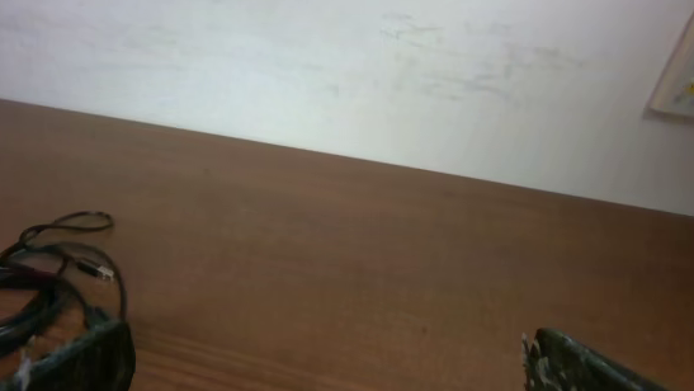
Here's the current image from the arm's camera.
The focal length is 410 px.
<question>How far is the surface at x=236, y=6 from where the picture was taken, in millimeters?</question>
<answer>~556 mm</answer>
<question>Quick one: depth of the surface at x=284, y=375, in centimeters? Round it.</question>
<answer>~29 cm</answer>
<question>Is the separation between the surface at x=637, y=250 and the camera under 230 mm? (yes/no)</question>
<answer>No</answer>
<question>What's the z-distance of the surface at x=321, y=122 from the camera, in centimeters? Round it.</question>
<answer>~62 cm</answer>
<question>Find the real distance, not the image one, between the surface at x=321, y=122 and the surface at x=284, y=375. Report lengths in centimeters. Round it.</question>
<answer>~41 cm</answer>
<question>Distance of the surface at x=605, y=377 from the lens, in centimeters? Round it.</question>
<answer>~7 cm</answer>
